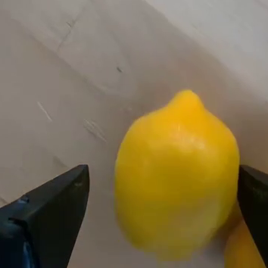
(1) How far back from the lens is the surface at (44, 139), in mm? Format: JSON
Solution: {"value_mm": 136}
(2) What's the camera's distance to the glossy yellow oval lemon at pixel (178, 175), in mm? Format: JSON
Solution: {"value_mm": 89}
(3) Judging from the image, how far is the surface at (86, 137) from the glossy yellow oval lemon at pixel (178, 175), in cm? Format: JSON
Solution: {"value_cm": 6.0}
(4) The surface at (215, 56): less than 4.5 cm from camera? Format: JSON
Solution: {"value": false}
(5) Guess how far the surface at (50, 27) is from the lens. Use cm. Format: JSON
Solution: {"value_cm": 12.1}
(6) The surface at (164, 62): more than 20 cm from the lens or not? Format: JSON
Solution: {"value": false}
